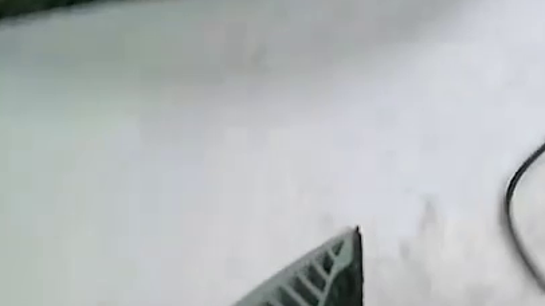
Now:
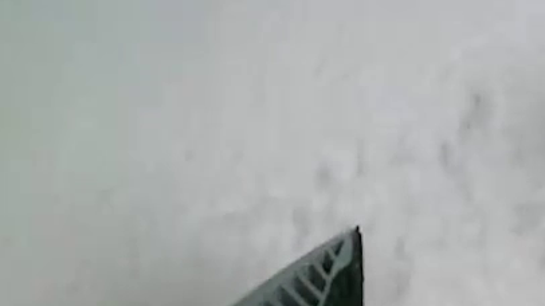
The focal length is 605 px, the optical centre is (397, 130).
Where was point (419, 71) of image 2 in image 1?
[379, 187]
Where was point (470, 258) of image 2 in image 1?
out of view
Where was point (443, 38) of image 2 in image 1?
[396, 158]
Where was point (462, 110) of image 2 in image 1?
[416, 215]
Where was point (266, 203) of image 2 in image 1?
out of view
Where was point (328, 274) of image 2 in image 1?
on the gripper
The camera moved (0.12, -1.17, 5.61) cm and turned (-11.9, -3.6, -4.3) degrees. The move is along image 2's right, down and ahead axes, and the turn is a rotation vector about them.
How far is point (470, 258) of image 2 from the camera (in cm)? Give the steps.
Same point in image 1: out of view, so can't triangulate
Estimated depth ≈ 22.5 cm
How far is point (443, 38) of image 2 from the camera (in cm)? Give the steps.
Same point in image 1: (396, 158)
Lens distortion: small
Without the rotation = (396, 158) rotated by (11.9, 3.6, 4.3) degrees = (437, 33)
Shift in x = 437 − 443 = -6 px, too small to triangulate
Estimated depth ≈ 28.6 cm
